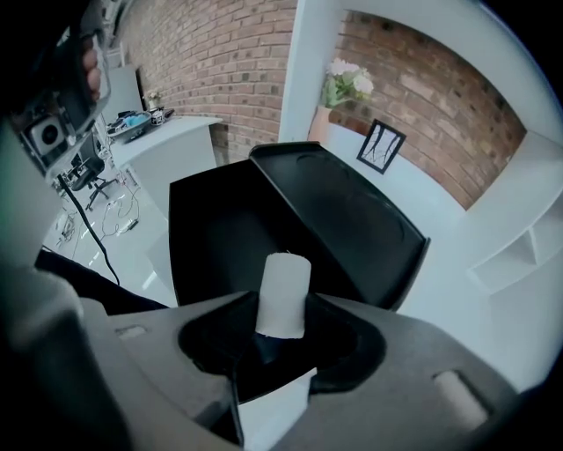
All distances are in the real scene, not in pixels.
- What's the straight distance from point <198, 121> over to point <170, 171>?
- Around 15 inches
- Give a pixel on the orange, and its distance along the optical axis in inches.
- Can't see any orange
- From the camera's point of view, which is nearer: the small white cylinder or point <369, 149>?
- The small white cylinder
